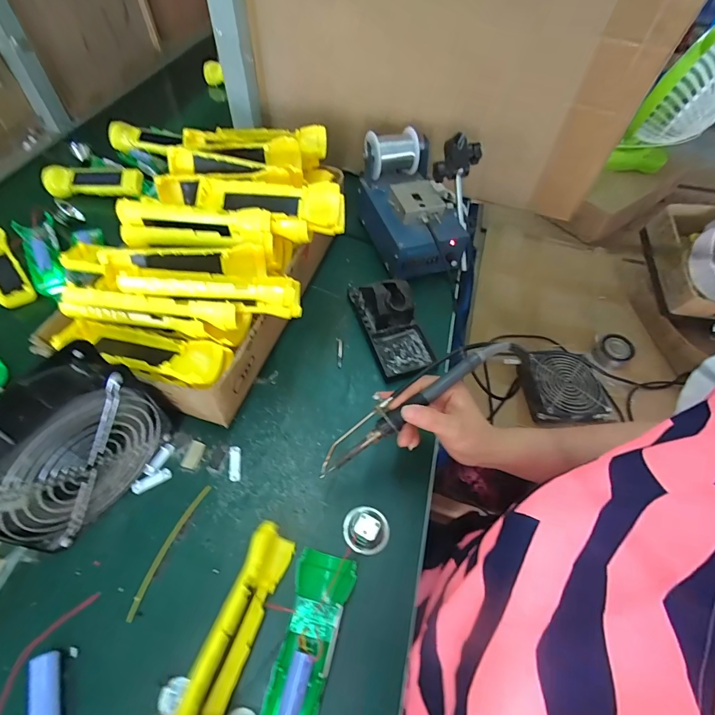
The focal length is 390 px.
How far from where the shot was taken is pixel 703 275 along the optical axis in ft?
2.46

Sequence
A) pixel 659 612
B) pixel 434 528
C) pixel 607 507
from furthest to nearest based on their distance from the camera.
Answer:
pixel 434 528
pixel 607 507
pixel 659 612

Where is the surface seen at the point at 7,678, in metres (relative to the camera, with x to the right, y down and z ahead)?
(-0.288, 0.264, 0.319)

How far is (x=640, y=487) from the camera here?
0.742 feet

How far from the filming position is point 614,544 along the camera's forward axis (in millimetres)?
213

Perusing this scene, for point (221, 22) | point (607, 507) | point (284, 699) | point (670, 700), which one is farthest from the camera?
point (221, 22)

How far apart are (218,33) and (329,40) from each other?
0.18m

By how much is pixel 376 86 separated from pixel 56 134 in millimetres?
714

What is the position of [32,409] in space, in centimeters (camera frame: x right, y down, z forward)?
(-24.6, 3.9, 29.3)

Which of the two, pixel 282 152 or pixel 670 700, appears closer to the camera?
pixel 670 700

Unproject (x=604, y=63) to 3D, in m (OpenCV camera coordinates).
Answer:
(0.326, -0.388, 0.511)

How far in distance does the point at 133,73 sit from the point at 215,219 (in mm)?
927

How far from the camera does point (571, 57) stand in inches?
32.44

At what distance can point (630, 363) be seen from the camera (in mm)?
796

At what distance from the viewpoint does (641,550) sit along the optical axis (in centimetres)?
20.0

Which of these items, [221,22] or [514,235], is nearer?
[221,22]

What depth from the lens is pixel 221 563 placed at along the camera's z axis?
37.2 centimetres

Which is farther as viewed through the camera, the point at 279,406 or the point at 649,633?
the point at 279,406

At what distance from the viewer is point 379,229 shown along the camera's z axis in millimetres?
592

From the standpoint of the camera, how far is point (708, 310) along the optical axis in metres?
0.71

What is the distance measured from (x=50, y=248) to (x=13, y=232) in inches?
3.30

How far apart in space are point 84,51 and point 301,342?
3.100 ft

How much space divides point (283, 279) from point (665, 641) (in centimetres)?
40.2
